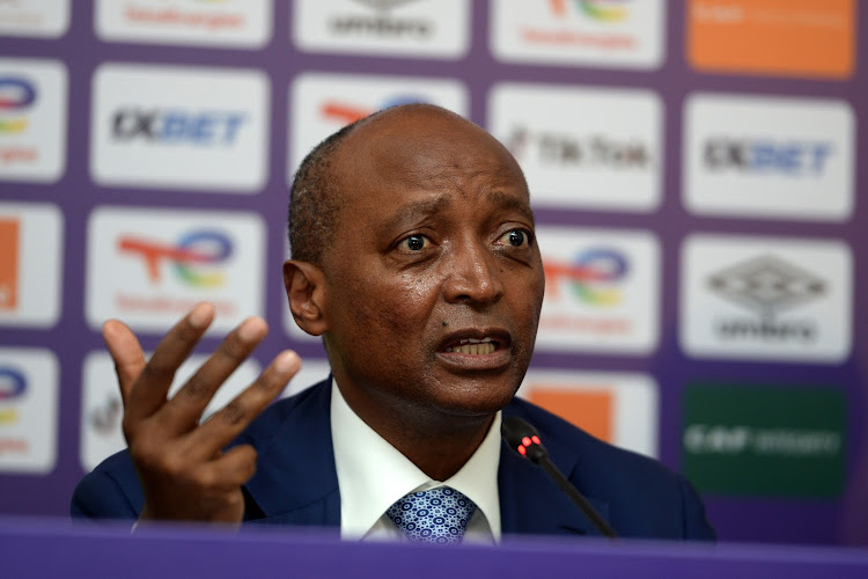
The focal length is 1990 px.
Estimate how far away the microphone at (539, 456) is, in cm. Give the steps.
Opposite edges: (502, 420), (616, 534)
Real size across the line of sight ≈ 22.0 cm
Size in the image = √((616 - 502)² + (534 - 420)²) = 161 px
Distance = focal length · real size / size in the image = 1990 · 22.0 / 161 = 271.9 cm
